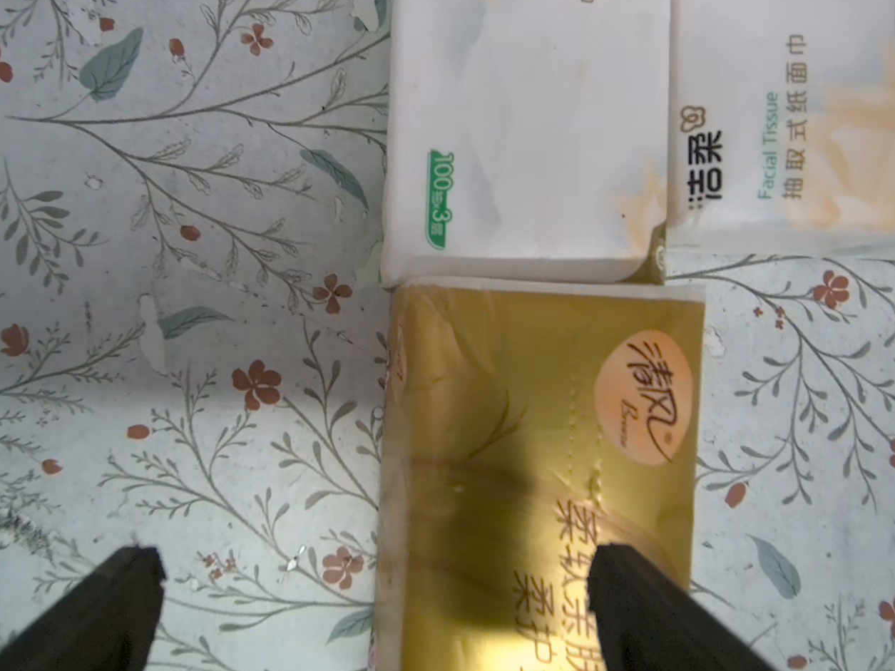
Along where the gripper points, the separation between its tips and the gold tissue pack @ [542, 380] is 3.5 cm.
